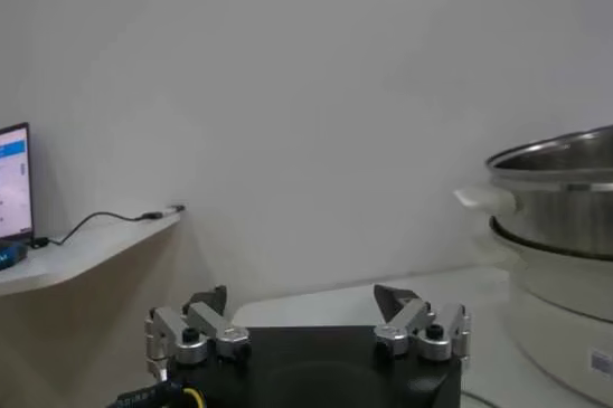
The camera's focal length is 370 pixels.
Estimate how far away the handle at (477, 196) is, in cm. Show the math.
Actual size ≈ 6.4 cm
Edge pixels: (456, 190), (516, 207)
Size in the image = √((516 - 456)² + (207 - 190)²) = 62 px
Distance from the camera = focal length × actual size / size in the image = 370 × 6.4 / 62 = 38.2 cm
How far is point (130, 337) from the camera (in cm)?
82.1
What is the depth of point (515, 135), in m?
0.623
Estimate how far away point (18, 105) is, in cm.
76.5
